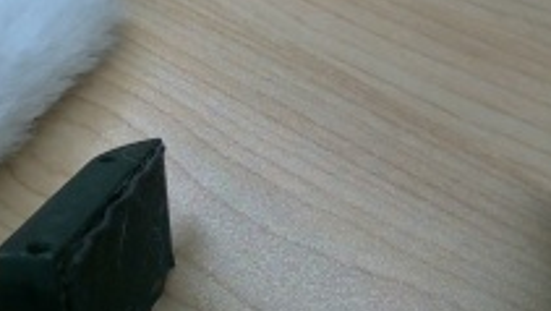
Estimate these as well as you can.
What distance separates pixel [408, 129] from pixel [30, 69]?
(A) 8.0 cm (B) 14.3 cm
Answer: (A)
I'd like to know the distance between pixel [184, 192] and pixel [285, 22].
(A) 9.8 cm (B) 4.6 cm
Answer: (B)
Quick check: how far is pixel [215, 296] from pixel [455, 43]?
(A) 4.3 cm (B) 12.9 cm (C) 22.2 cm (D) 7.5 cm
Answer: (D)
How far is pixel [215, 296] from where the picture was taken?
(A) 5.7 cm (B) 10.4 cm
Answer: (B)
Tell me the distance from the viewpoint to pixel [285, 22].
(A) 13.1 cm (B) 6.9 cm (C) 3.6 cm (D) 1.9 cm
Answer: (A)
Where along the depth axis is pixel [455, 43], counting from the camera?
(A) 12.4 cm (B) 23.7 cm
Answer: (A)
Along the viewing direction, how far away is pixel [30, 69]?
(A) 1.7 cm (B) 3.3 cm (C) 6.4 cm (D) 12.2 cm
Answer: (D)
